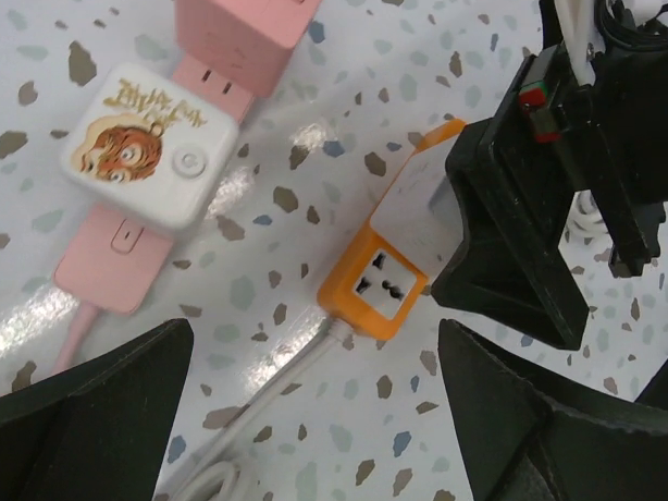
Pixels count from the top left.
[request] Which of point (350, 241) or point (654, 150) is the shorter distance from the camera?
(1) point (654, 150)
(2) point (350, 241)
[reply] (1) point (654, 150)
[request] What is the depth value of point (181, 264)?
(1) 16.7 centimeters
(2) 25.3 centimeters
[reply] (2) 25.3 centimeters
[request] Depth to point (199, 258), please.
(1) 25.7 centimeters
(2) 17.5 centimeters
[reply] (1) 25.7 centimeters
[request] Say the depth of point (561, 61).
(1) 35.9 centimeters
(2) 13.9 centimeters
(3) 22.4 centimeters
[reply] (2) 13.9 centimeters
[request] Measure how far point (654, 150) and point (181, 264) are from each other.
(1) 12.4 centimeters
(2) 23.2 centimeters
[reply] (2) 23.2 centimeters
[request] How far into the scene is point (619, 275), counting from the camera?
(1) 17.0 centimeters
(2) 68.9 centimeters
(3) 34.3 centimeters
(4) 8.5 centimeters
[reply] (1) 17.0 centimeters
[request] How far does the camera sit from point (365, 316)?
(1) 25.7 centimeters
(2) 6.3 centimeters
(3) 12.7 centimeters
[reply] (1) 25.7 centimeters
